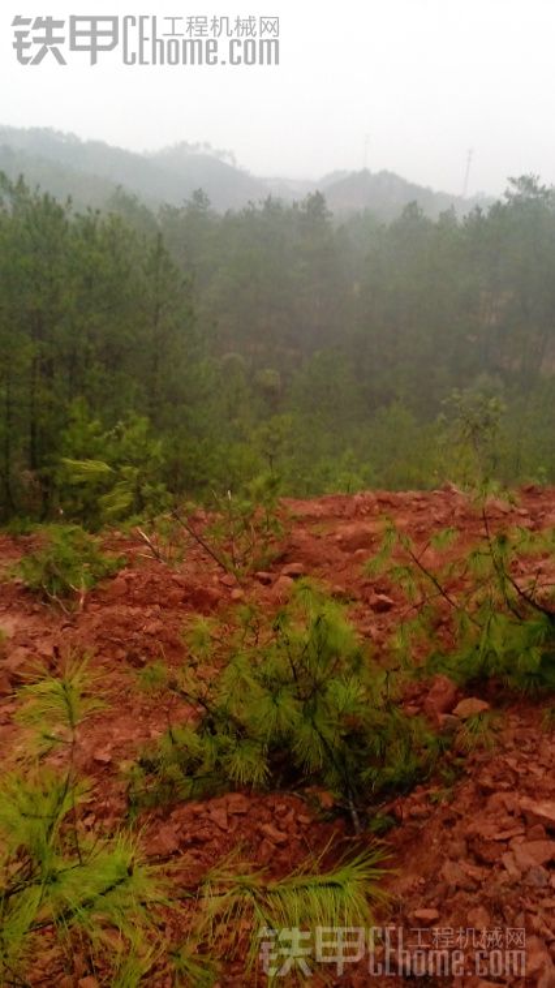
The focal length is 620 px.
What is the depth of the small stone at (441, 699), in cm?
211.1
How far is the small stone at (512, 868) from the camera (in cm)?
137.1
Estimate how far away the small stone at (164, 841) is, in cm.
171.3
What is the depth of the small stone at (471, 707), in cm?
201.0
